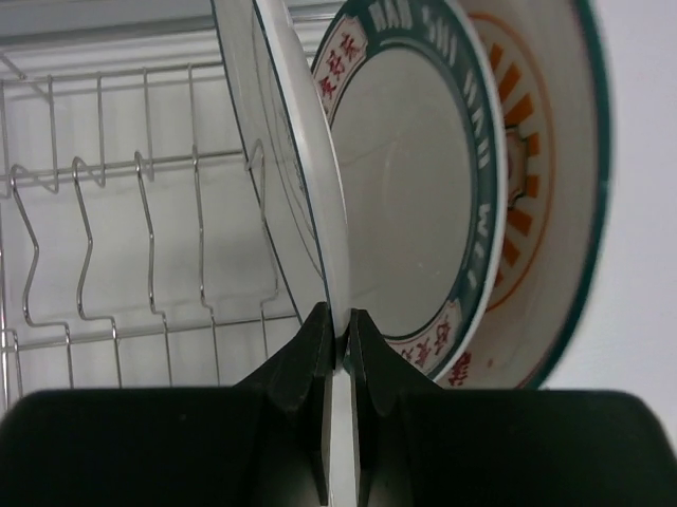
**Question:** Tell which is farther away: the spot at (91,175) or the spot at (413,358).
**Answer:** the spot at (91,175)

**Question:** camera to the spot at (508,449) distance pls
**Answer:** approx. 1.2 in

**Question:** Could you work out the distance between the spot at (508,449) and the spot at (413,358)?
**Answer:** approx. 5.7 in

